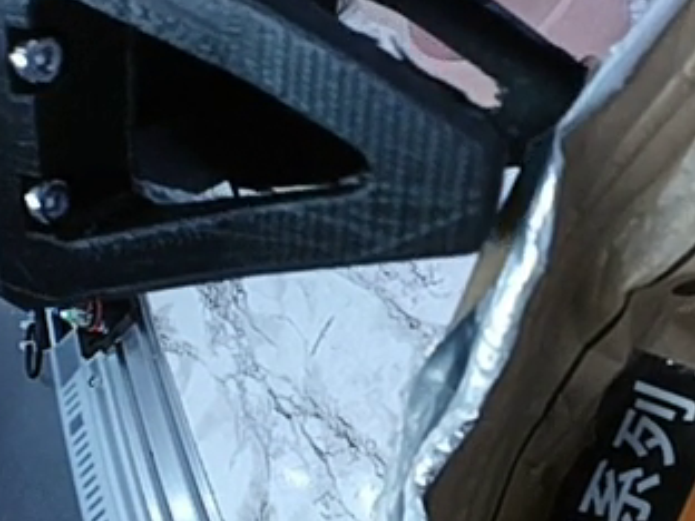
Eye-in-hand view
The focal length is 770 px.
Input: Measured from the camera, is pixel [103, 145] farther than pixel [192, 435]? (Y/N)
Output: N
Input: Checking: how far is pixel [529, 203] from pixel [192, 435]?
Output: approx 46.6 centimeters
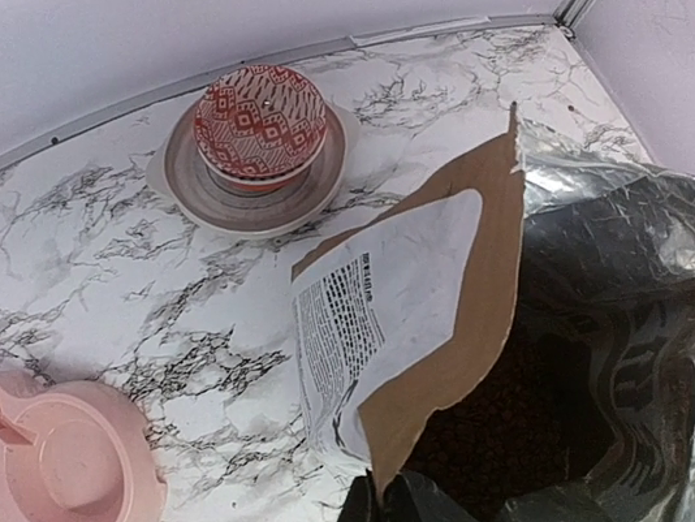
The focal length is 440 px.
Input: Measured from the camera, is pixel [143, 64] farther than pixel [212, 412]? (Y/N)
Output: Y
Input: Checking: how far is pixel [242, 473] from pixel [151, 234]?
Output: approx 24.1 centimeters
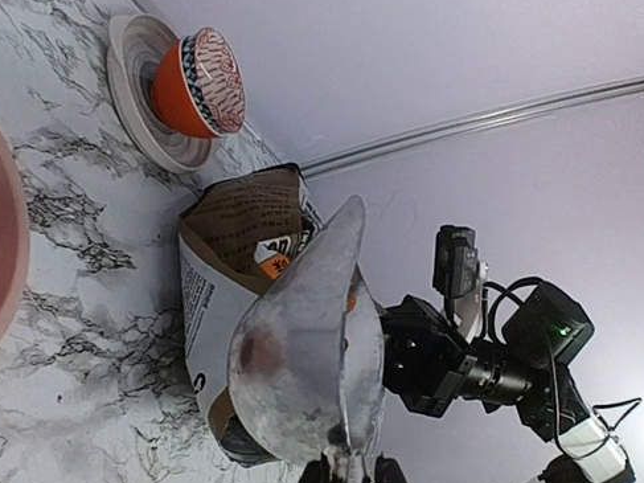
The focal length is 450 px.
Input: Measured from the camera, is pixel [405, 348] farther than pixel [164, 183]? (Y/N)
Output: N
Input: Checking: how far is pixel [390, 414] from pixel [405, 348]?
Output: approx 58.7 centimeters
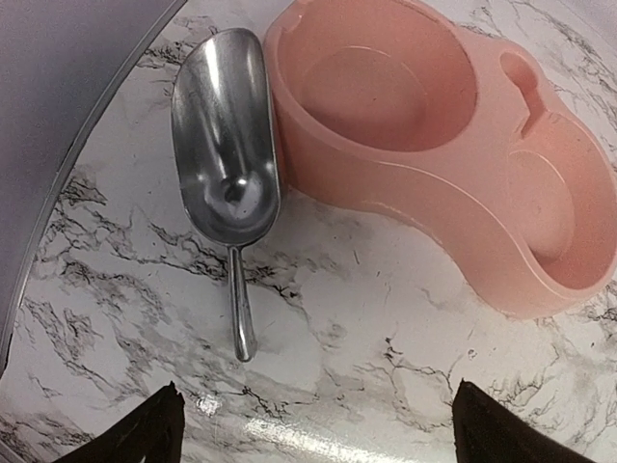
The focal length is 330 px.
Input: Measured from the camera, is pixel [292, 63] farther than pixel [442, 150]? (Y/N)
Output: Y
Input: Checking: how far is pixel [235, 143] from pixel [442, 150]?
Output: approx 10.7 centimeters
